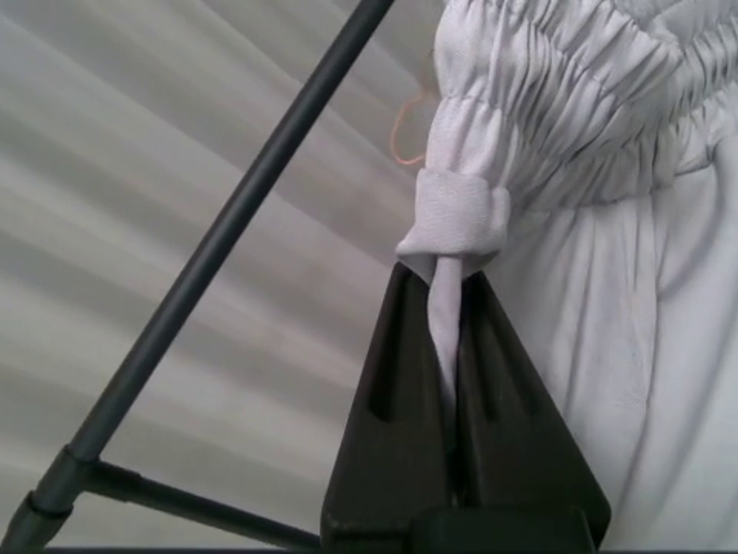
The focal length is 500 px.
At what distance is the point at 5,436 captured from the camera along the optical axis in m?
0.882

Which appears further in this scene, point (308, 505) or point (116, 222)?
point (308, 505)

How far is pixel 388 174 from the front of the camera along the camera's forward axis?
112.1 cm

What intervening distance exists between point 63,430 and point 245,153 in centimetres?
61.0

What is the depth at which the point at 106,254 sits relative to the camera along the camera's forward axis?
0.924m

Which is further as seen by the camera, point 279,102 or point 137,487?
point 279,102

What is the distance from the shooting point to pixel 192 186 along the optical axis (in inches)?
38.10

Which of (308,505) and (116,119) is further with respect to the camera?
(308,505)

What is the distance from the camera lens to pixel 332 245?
43.13 inches

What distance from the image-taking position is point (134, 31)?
88.9 cm

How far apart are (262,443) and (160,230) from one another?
50.8 cm

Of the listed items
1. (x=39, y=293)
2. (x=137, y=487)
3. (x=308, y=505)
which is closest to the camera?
(x=137, y=487)

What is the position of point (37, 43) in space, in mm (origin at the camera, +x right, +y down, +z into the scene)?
(-546, -385, 837)

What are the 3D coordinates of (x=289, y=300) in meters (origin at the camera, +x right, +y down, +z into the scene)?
(-0.170, 0.052, 1.080)

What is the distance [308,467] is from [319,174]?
667 millimetres

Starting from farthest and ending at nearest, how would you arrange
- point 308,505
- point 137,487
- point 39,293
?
point 308,505 > point 39,293 > point 137,487

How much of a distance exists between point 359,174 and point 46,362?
2.283ft

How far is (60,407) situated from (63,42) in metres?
0.637

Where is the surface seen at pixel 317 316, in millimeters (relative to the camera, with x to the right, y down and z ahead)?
(-114, 88, 1111)

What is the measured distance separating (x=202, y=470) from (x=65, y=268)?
0.487 meters

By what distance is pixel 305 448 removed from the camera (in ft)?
3.782

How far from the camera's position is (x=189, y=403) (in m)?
1.030

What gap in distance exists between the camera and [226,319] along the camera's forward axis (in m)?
1.033
